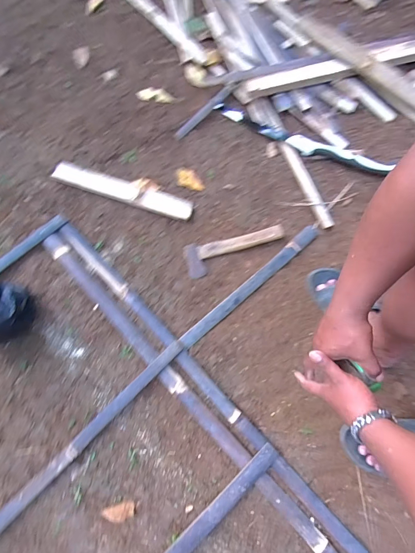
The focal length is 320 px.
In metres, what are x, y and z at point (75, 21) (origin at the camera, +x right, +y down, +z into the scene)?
(-0.453, -0.875, 1.096)

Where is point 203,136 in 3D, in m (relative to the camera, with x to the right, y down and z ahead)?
(-0.013, -0.424, 0.969)

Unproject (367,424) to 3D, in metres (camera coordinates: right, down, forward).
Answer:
(0.211, 0.195, 0.421)

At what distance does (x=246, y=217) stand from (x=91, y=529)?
82.4cm

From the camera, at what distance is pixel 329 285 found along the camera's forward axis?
2.711 ft

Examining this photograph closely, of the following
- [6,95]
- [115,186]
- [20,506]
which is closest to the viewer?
[20,506]

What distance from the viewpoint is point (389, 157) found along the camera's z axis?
92.0 centimetres

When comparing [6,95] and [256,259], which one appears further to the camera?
[6,95]

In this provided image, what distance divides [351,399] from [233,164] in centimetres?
72.1

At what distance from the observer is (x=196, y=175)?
3.032 ft

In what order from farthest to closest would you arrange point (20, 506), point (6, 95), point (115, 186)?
point (6, 95) > point (115, 186) > point (20, 506)

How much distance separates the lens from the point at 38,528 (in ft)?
2.259

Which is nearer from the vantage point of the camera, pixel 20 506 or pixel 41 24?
pixel 20 506

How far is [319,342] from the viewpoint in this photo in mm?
493

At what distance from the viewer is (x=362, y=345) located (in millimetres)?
450

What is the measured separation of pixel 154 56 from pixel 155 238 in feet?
2.065

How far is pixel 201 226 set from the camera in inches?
34.70

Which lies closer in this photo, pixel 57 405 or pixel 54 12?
pixel 57 405

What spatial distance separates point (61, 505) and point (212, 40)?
1352 millimetres

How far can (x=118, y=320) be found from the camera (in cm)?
80.6

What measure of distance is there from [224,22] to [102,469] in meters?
1.323

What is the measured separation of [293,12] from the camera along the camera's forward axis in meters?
0.990

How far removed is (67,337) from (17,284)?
194mm
